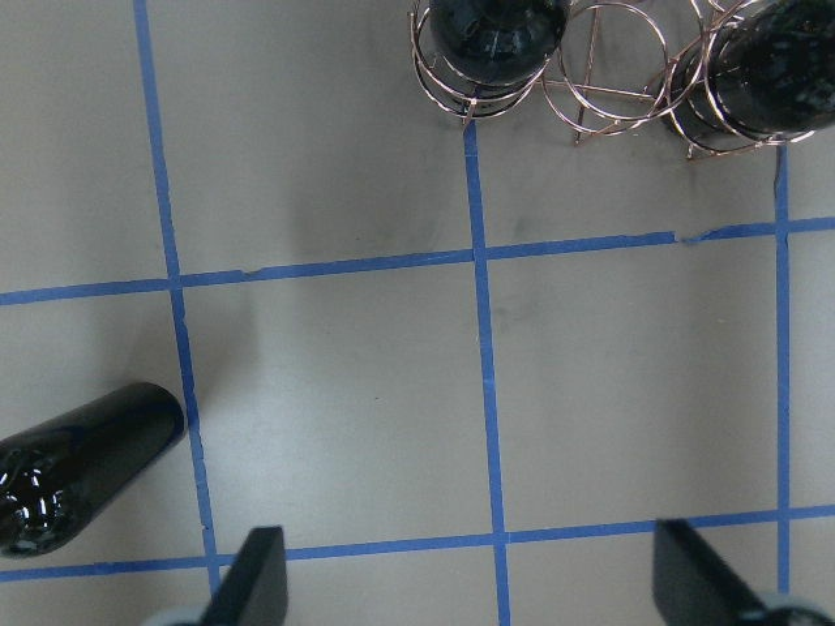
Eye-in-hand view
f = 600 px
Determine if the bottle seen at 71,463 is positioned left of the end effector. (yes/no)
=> yes
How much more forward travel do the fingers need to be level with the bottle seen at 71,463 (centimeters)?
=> 18.6
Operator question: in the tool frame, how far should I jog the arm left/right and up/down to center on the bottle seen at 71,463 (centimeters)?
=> left: 21.5, then down: 4.6
